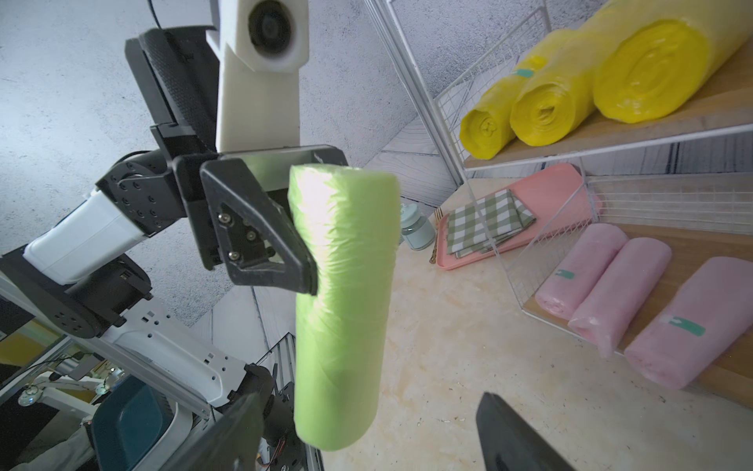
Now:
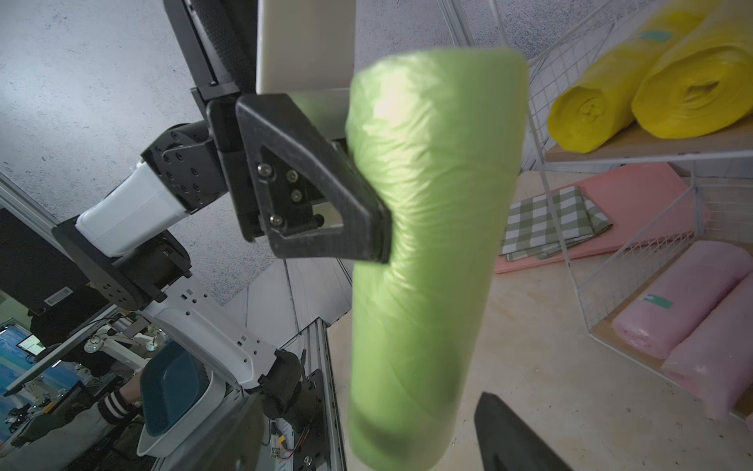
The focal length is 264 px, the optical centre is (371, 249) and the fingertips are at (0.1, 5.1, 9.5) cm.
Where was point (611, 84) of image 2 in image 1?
[495, 108]
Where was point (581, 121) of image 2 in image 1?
[483, 135]
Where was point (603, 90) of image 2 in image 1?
[490, 112]
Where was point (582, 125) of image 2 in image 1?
[485, 138]
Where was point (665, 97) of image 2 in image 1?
[529, 117]
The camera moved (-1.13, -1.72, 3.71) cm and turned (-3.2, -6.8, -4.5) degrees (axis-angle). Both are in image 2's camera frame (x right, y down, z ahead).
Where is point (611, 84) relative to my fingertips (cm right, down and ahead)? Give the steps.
In image 1: (495, 108)
Lens distortion: small
With the camera's turn undone = (495, 108) rotated by (3.2, 6.8, 4.5) degrees = (553, 90)
Parallax in x = 553 − 611 = -58 px
Pixels from centre = 553 − 371 = 182 px
Depth = (focal length × move right − pixels from centre × move ahead) / parallax = (264 × (-1.13) − 182 × 3.71) / (-58) = (-298.32 − 675.22) / (-58) = -973.54 / (-58) = 16.8 cm
Right of the camera ≈ 15.3 cm
Down from the camera ≈ -9.8 cm
From the fingertips = (right, down, depth) − fingertips = (15.3, -9.8, 16.8) − (0.1, 5.1, 9.5) = (15.2, -14.9, 7.3) cm
Would the fingertips close on that exact spot? no
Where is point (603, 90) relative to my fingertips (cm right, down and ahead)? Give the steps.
In image 1: (490, 112)
Lens distortion: small
With the camera's turn undone = (490, 112) rotated by (3.2, 6.8, 4.5) degrees = (547, 95)
Parallax in x = 547 − 603 = -56 px
Pixels from centre = 547 − 371 = 176 px
Depth = (focal length × move right − pixels from centre × move ahead) / parallax = (264 × (-1.13) − 176 × 3.71) / (-56) = (-298.32 − 652.96) / (-56) = -951.28 / (-56) = 17.0 cm
Right of the camera ≈ 15.0 cm
Down from the camera ≈ -9.6 cm
From the fingertips = (right, down, depth) − fingertips = (15.0, -9.6, 17.0) − (0.1, 5.1, 9.5) = (14.9, -14.7, 7.5) cm
Would the fingertips close on that exact spot? no
